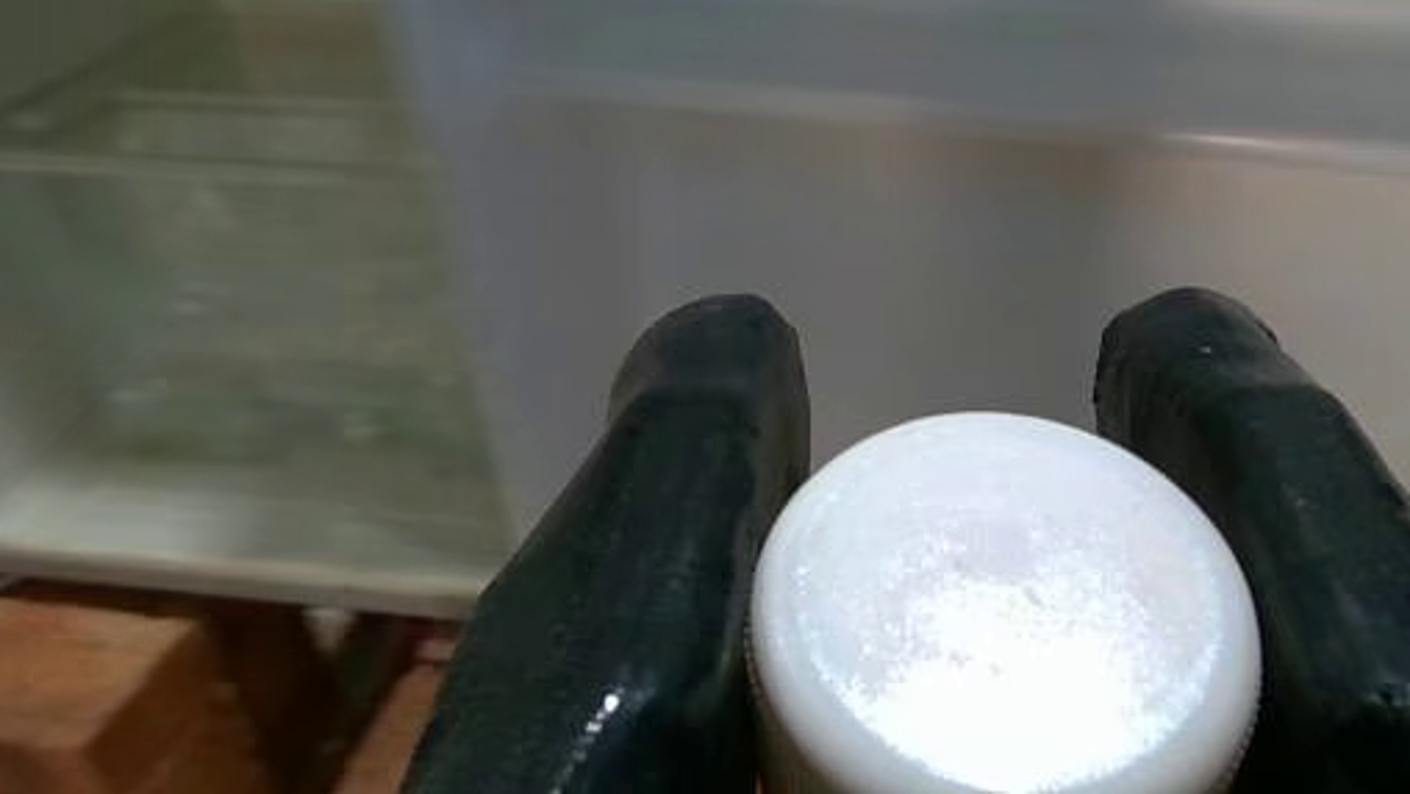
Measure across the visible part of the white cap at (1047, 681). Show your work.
Actual size ≈ 2.7 cm
Edges: (756, 681), (1255, 681)
Size in pixels = 1255 - 756 = 499 px
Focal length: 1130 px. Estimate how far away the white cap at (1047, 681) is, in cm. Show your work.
Depth = focal length × actual size / size in pixels = 1130 × 2.7 / 499 = 6.1 cm
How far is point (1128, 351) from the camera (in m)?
0.094
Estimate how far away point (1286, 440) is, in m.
0.071
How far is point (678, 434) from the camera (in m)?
0.071
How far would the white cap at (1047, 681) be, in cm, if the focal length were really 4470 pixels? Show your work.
Depth = focal length × actual size / size in pixels = 4470 × 2.7 / 499 = 24.2 cm
